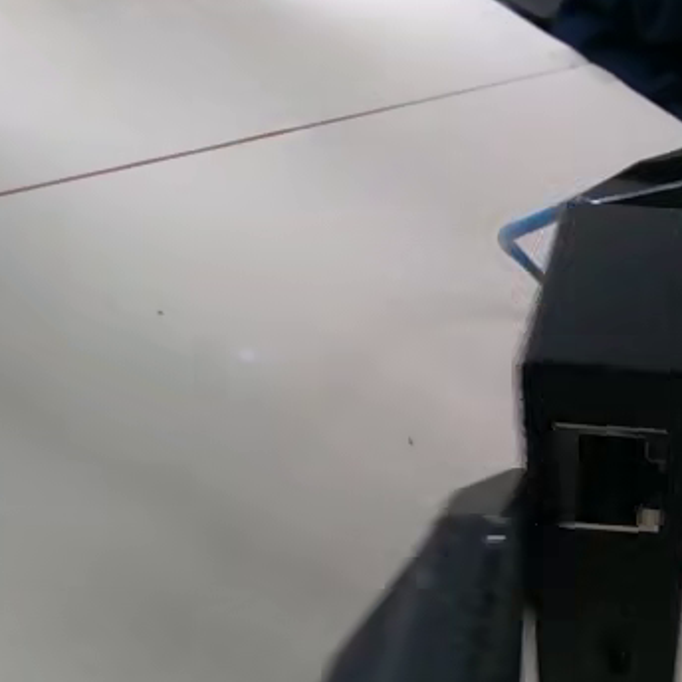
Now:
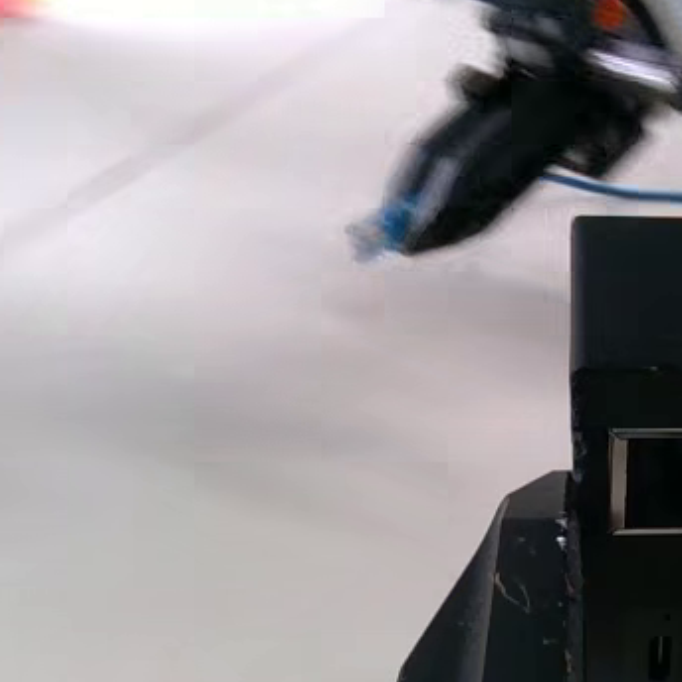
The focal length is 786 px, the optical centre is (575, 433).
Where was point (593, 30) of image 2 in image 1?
moved
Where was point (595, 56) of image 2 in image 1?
moved
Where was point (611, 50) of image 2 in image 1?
moved
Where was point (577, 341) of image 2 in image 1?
on the gripper
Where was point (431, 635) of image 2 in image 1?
on the gripper
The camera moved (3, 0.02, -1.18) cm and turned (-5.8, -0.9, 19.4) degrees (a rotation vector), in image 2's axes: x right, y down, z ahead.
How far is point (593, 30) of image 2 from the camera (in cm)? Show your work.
In image 1: it moved, so can't triangulate
Estimated depth ≈ 22.7 cm
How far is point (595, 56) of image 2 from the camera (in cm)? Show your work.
In image 1: it moved, so can't triangulate
Estimated depth ≈ 22.6 cm
